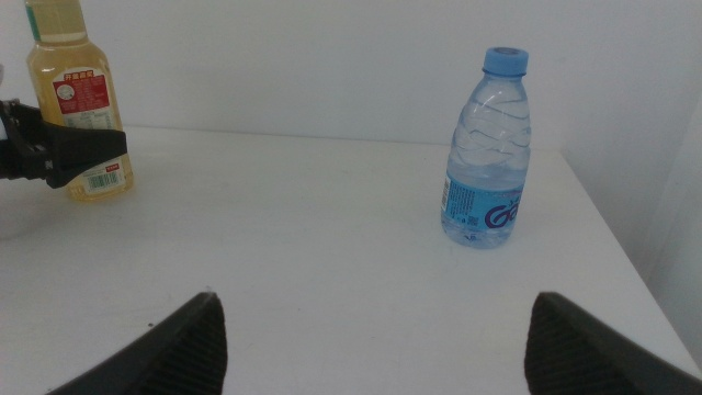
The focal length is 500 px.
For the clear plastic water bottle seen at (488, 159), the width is 6 cm.
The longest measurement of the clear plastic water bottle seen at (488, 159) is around 16 cm.
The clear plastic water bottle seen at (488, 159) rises 17 cm from the table.
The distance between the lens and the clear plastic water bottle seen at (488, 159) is 39 cm.
